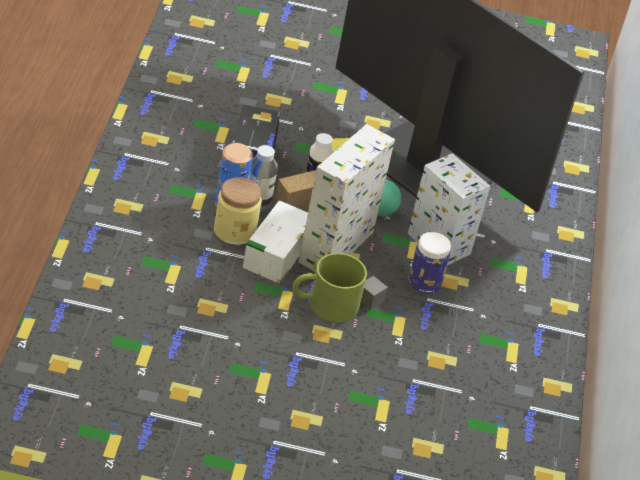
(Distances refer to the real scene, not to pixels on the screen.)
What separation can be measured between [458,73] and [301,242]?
0.420 metres

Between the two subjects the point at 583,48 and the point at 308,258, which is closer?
the point at 308,258

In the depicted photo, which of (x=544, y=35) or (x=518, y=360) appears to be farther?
(x=544, y=35)

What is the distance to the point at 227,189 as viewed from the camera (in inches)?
113.41

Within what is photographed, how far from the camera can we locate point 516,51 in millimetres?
2875

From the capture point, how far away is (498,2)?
206.71 inches

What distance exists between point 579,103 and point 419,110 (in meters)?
0.473

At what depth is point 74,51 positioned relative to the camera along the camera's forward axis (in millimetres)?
4740

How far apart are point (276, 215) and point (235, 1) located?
2.397ft

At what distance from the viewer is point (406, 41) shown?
3.059 meters

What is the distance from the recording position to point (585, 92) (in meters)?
3.423

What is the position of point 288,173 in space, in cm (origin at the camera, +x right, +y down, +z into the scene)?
(-5.9, -12.4, 309.4)

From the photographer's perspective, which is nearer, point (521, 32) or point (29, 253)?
point (521, 32)

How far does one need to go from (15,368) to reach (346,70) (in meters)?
0.945

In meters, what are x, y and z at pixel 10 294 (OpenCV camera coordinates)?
(-0.746, 0.131, 4.005)

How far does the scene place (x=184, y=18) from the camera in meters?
3.403

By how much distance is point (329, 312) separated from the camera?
281.3 centimetres
